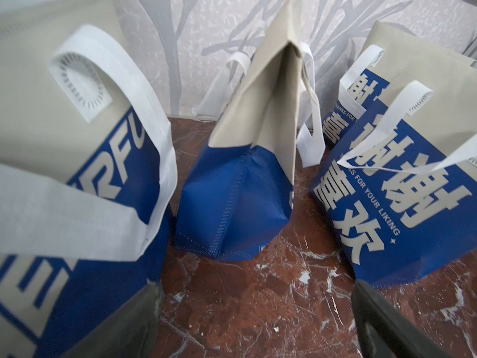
**Question:** Compute the depth of the takeout bag located at (73, 157) in camera coordinates. I need it in mm. Digits only.
**Answer:** 96

**Question:** What's the vertical misalignment between the gripper heading and the takeout bag located at (73, 157), seen in the wrist cam, in mm? Digits only. Positive means up.
**Answer:** +53

**Question:** What lateral correction lines the TCP up with the takeout bag located at (73, 157), in mm? Digits only. Count left as positive.
**Answer:** +87

